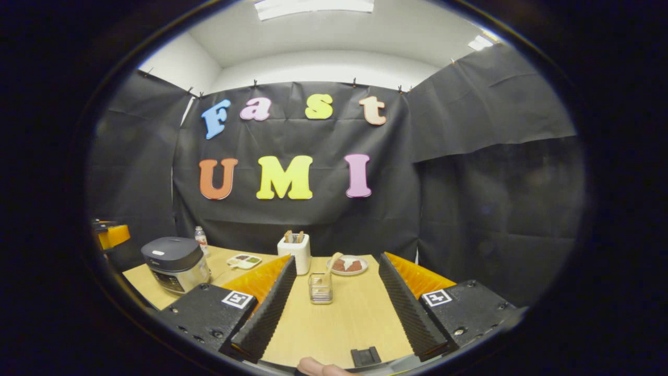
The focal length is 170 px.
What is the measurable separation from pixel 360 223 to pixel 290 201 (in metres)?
0.463

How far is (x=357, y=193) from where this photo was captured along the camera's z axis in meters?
1.001

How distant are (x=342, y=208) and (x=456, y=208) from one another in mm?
667

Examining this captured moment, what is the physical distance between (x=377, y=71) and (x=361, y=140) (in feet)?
2.888

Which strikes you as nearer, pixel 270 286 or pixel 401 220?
pixel 270 286

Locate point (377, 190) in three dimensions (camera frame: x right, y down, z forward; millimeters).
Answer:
(284, -4, 1044)

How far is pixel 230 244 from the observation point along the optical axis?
893 mm

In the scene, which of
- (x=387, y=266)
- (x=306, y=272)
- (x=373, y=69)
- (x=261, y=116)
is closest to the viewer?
(x=387, y=266)

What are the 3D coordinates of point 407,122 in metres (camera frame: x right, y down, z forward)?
(0.538, -0.565, 1.035)

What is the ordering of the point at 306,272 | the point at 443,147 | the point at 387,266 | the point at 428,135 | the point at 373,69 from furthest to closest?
the point at 373,69 → the point at 428,135 → the point at 443,147 → the point at 306,272 → the point at 387,266

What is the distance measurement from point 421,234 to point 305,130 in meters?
1.100

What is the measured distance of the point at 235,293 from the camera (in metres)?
0.064

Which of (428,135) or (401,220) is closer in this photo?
(428,135)

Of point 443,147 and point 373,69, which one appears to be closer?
point 443,147

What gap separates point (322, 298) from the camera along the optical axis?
1.355ft

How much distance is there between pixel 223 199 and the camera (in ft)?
2.938

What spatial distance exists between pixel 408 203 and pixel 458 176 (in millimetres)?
419

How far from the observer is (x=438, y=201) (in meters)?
0.856

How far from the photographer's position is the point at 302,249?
2.068ft

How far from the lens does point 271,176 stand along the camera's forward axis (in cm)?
97.4

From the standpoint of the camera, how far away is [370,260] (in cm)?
78.0

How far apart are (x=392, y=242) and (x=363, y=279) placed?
536mm

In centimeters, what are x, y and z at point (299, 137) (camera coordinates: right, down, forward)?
(-21.4, -39.4, 100.3)
